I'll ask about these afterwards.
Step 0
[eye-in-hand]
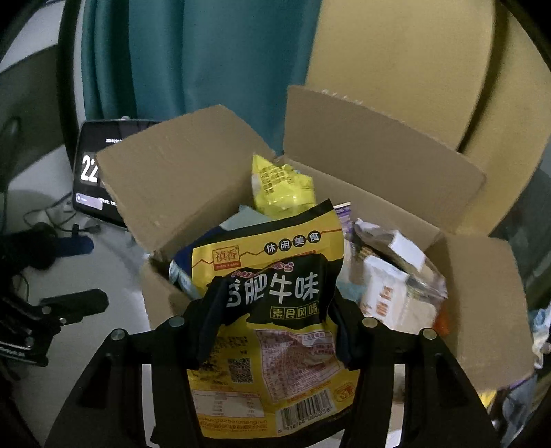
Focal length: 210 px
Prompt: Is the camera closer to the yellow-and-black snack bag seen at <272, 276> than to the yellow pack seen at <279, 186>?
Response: Yes

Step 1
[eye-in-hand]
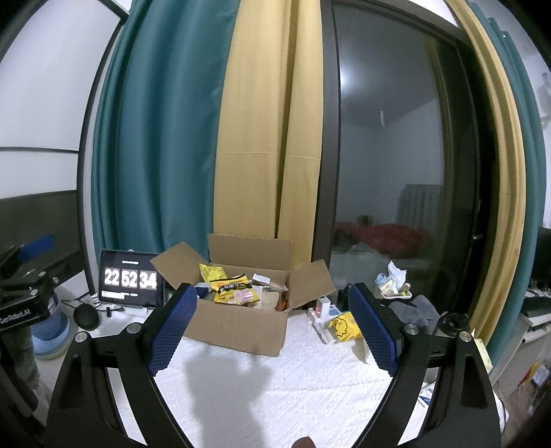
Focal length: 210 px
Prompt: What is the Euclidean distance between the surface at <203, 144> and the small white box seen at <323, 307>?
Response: Between the surface at <203, 144> and the small white box seen at <323, 307>, the distance is 610 mm.

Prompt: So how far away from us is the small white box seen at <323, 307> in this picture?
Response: Looking through the camera, the small white box seen at <323, 307> is about 559 mm away.

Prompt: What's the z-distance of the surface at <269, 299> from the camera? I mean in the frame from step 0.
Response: The distance from the camera to the surface at <269, 299> comes out to 103 mm.

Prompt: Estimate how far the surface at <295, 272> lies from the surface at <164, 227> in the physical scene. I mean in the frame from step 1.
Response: Taking depth into account, the surface at <164, 227> and the surface at <295, 272> are 435 mm apart.

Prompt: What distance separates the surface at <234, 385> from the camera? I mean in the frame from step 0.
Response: The z-distance from the camera to the surface at <234, 385> is 81 mm.

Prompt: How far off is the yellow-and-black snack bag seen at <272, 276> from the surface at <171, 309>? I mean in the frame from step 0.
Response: The actual distance between the surface at <171, 309> and the yellow-and-black snack bag seen at <272, 276> is close to 75 mm.

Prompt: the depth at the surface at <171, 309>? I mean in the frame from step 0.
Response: The surface at <171, 309> has a depth from the camera of 124 mm.

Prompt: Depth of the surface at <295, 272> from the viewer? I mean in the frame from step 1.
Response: The surface at <295, 272> is at a depth of 636 mm.

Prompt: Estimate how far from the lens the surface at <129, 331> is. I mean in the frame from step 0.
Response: Measured from the camera, the surface at <129, 331> is 193 mm away.

